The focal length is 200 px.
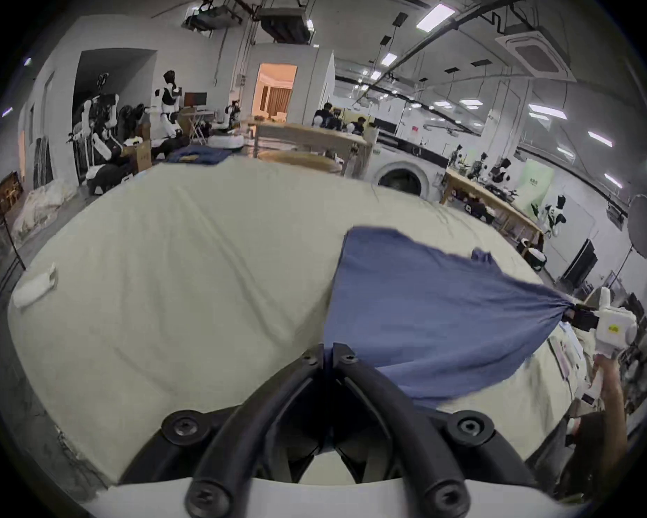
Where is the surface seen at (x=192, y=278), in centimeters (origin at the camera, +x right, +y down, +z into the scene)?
(-20.5, 3.1, 26.9)

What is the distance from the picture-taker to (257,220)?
43.3 centimetres

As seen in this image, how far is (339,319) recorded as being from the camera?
0.860 feet

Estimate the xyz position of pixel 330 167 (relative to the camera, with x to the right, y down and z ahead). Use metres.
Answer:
(0.056, -0.775, 1.572)

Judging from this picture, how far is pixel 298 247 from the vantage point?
15.34 inches

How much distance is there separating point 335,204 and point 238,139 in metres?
3.56

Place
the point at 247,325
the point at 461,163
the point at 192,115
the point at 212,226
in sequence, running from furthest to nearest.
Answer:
the point at 461,163 → the point at 192,115 → the point at 212,226 → the point at 247,325

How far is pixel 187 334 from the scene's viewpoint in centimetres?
20.4

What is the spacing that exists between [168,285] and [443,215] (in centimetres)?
100.6

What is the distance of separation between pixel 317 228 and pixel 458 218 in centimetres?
81.3

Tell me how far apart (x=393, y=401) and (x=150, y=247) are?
427mm

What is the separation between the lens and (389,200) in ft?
2.52

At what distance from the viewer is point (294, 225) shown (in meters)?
0.45

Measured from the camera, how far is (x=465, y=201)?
389.4 centimetres

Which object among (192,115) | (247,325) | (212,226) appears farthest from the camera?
(192,115)

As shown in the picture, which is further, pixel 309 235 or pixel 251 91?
pixel 251 91

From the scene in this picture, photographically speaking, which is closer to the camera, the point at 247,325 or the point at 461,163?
the point at 247,325

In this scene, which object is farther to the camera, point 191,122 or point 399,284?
point 191,122

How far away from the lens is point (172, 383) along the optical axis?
0.501 ft

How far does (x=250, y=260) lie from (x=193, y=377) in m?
0.21

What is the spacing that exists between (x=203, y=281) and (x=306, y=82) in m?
6.38

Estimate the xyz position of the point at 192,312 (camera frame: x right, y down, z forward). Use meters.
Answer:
(-0.179, 0.073, 0.229)

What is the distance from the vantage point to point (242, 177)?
63.1 centimetres
